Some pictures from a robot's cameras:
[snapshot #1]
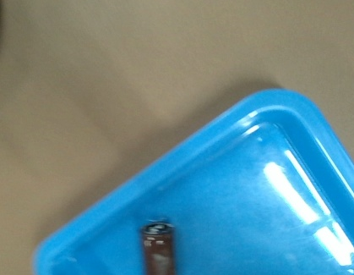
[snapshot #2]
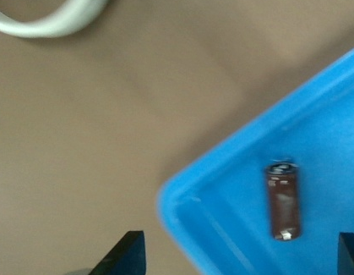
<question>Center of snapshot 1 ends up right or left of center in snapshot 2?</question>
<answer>right</answer>
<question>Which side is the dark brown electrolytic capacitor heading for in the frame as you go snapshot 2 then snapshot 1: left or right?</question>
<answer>left</answer>
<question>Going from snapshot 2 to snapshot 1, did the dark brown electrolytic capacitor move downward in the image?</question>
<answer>yes</answer>
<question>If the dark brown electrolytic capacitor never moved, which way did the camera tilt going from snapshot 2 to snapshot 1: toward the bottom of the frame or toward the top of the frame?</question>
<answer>toward the top of the frame</answer>
